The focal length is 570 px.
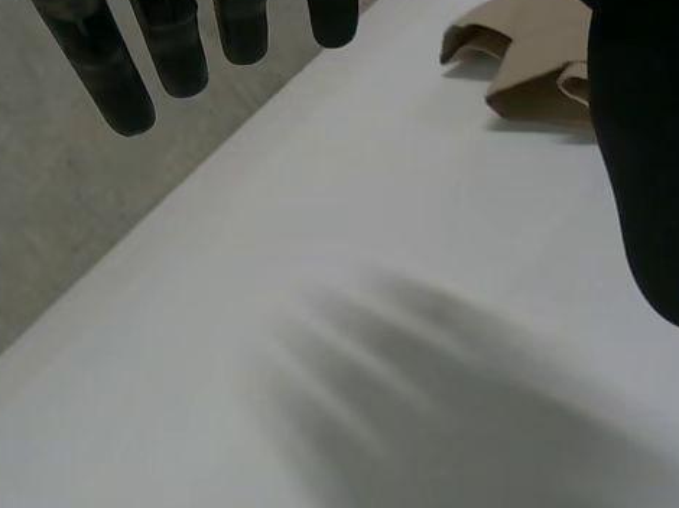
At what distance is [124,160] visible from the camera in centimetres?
66.7

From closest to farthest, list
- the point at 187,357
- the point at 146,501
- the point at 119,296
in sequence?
the point at 146,501
the point at 187,357
the point at 119,296

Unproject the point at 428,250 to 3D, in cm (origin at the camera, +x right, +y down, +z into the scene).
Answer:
(4.5, -0.2, 28.7)

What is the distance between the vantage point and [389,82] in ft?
1.633

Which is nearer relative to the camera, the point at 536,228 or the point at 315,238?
the point at 536,228

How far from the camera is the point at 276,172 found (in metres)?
0.506

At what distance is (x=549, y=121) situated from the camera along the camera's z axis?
30.4 centimetres

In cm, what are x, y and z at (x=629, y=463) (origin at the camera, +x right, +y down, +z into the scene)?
(8.4, 6.1, 16.1)

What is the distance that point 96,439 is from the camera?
1.156 feet

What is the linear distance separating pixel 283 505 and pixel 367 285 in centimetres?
11.7

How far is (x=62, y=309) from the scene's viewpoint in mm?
619

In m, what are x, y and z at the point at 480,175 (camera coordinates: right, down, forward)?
(0.076, -0.043, 0.307)

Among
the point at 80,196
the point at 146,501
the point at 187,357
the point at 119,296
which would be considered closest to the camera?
the point at 146,501

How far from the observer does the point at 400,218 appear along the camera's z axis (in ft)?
1.061

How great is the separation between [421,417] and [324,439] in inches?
1.82

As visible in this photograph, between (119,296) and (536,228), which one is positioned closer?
(536,228)

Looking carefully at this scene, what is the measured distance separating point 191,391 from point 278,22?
1.779 feet

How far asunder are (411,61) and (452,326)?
33.3 centimetres

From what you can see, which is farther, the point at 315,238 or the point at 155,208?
the point at 155,208

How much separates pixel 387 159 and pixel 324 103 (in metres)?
0.211

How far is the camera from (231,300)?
37.7 cm

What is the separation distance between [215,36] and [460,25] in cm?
39.1

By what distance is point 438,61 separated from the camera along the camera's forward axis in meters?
0.462
